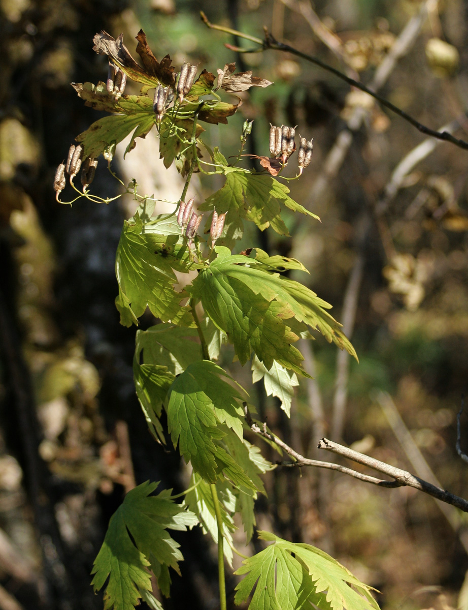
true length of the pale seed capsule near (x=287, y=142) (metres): 0.015
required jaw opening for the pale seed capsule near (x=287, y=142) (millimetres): 6
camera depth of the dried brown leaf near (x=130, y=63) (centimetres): 25.4
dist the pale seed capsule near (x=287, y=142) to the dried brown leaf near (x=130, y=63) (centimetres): 7.3
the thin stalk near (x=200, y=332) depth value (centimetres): 27.1
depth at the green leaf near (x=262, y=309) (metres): 0.247
